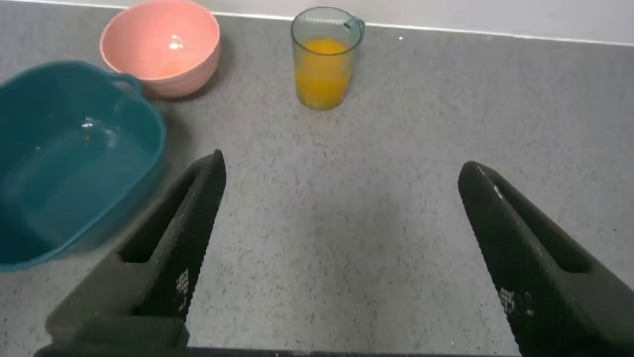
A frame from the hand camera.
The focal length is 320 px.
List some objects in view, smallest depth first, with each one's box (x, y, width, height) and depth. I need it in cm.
teal plastic basin: [0, 61, 166, 210], 41.1 cm
glass of orange juice: [291, 7, 74, 103], 42.0 cm
pink bowl: [100, 0, 120, 97], 47.0 cm

